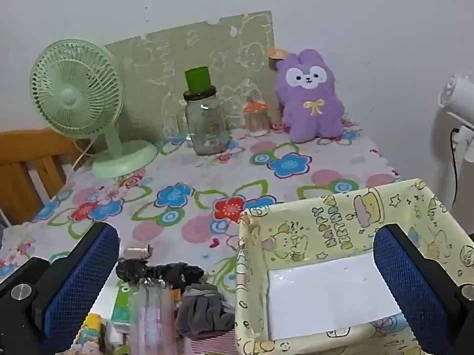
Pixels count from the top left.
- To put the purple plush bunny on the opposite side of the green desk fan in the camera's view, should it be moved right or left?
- left
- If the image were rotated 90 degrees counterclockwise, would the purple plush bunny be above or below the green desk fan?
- above
